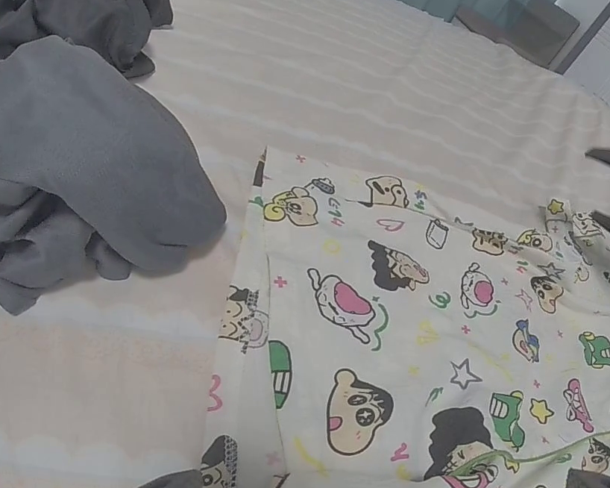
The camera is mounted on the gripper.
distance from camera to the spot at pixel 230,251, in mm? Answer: approximately 259 mm
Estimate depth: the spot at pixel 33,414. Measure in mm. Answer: approximately 159 mm
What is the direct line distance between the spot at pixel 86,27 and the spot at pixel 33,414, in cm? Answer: approximately 29.6 cm
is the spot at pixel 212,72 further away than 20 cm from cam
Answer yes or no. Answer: yes
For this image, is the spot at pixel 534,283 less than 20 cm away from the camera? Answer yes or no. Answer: no
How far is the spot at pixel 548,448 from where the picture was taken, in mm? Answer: approximately 217 mm
